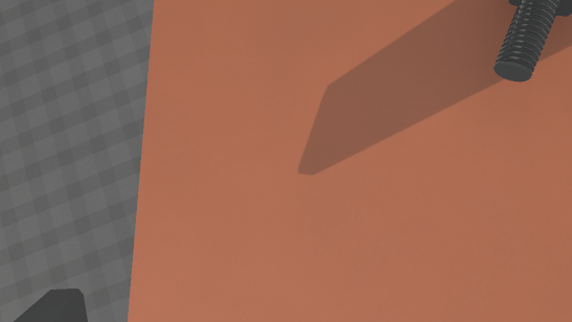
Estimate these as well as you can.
Give the 3D distance separating the spot at (x=14, y=199) and the bolt at pixel (x=536, y=21). Round it.
=> approximately 16 cm
Work out how far the bolt at pixel (x=536, y=21) is from the camera's viewpoint. Round it.
=> approximately 13 cm
Less than 9 cm between the lens and the spot at (x=49, y=120)? Return a boolean.
=> false
For this image, is the spot at (x=186, y=171) less than 8 cm away from the camera? Return a boolean.
=> false
The spot at (x=563, y=170) is how far from the camera? Round it.
=> approximately 14 cm
Let me check the distance from the spot at (x=439, y=236) to the spot at (x=49, y=120). Round it.
=> approximately 13 cm
Can you tell how far the spot at (x=14, y=199) is from the camera? Round it.
=> approximately 16 cm
what is the distance from camera to the spot at (x=14, y=204) minus the distance to the spot at (x=383, y=250)
Round it.
=> approximately 2 cm
